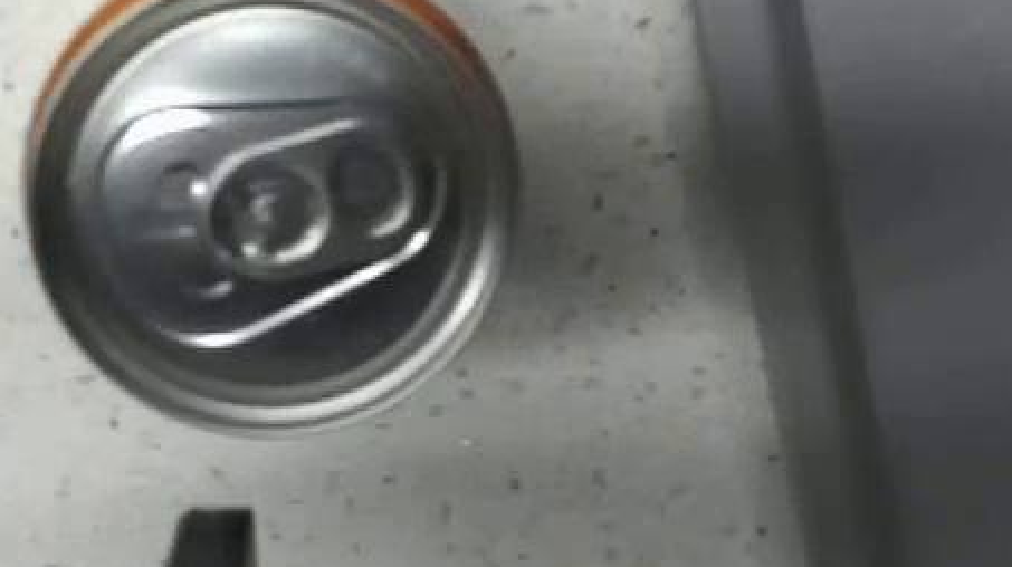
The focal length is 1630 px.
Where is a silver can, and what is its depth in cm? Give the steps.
Pixel: (271, 139)
Opposite edges: (55, 304), (472, 47)
Apparent span = sqrt((472 - 55)^2 + (304 - 47)^2) = 490 px
Actual span ≈ 5.4 cm
Depth = focal length * actual span / apparent span = 1630 * 5.4 / 490 = 18.0 cm
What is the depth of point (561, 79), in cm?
28.0
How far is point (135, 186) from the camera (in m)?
0.179
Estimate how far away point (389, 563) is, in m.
0.311
